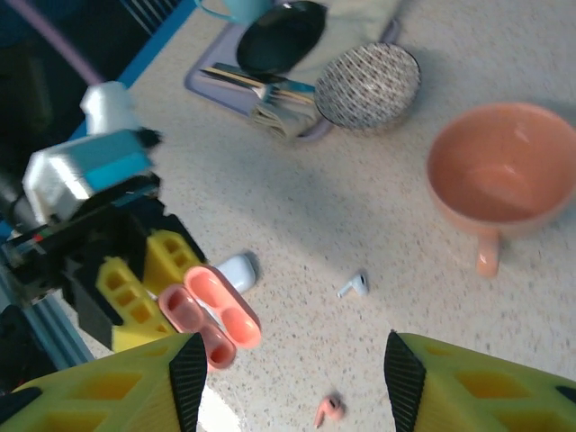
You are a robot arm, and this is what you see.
**Question:** Could you tell me the side and height adjustment to line the gripper up with the pink earbud at (x=328, y=409)? Report lengths in centimetres. Just the number. Positive means right and up.
**Answer:** [+3, -23]

**Question:** Does the white earbud at (x=353, y=284) lie on the left-hand or right-hand side of the gripper?
**Answer:** right

**Question:** How far does the white earbud at (x=353, y=284) lie from the point of view of this shot? Report lengths in centimetres. Just the number.
**Answer:** 36

